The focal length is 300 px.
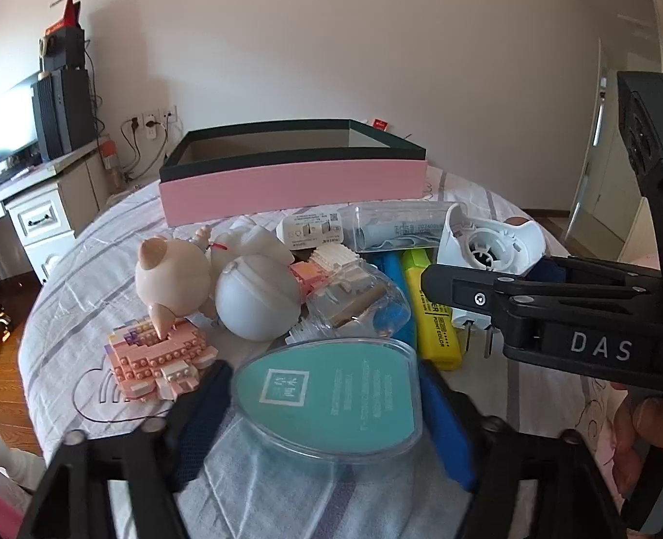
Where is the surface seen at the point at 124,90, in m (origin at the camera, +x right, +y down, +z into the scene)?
(-0.957, -0.866, 0.965)

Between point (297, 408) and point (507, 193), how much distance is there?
2.53m

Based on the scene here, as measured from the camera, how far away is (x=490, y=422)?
2.80 inches

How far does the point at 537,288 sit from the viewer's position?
90 millimetres

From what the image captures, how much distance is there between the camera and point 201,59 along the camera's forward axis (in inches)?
40.65

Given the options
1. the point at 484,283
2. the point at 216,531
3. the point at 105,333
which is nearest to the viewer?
the point at 216,531

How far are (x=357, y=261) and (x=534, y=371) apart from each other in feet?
0.41

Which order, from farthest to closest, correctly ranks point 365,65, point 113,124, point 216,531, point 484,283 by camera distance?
point 365,65 > point 113,124 > point 484,283 > point 216,531

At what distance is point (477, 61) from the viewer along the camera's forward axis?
4.547 feet

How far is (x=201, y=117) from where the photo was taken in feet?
3.91

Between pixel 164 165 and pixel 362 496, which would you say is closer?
pixel 362 496

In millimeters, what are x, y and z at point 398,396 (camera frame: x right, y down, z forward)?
(24, 44, 97)

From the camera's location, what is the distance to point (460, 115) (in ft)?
5.19

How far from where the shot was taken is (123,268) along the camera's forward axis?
198 mm

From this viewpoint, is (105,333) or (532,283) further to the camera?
(105,333)

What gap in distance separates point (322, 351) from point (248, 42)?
58.78 inches

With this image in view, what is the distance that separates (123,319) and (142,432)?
123mm

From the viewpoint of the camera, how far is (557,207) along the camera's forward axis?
7.813ft

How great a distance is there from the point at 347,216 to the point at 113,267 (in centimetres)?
19.2

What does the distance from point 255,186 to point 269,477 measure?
0.24m

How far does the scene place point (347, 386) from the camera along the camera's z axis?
102 millimetres

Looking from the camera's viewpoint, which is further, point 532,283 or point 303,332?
point 303,332

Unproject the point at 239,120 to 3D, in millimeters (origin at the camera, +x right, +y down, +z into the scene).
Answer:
(-436, -727, 1267)
